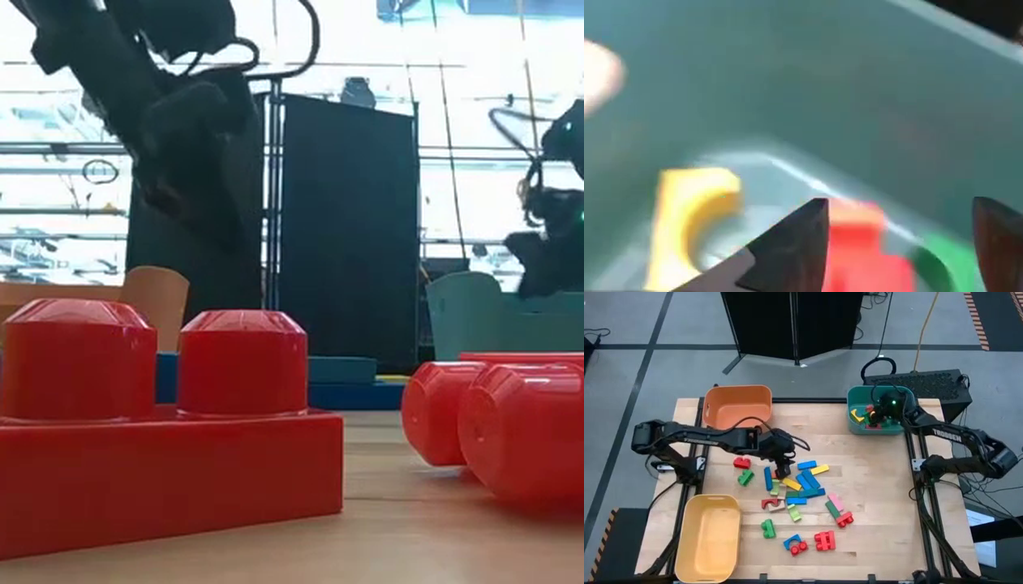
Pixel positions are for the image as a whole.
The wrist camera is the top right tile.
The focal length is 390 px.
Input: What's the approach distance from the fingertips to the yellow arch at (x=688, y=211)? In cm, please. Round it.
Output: Approx. 6 cm.
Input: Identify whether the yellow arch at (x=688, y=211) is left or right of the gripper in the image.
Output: My answer: left.
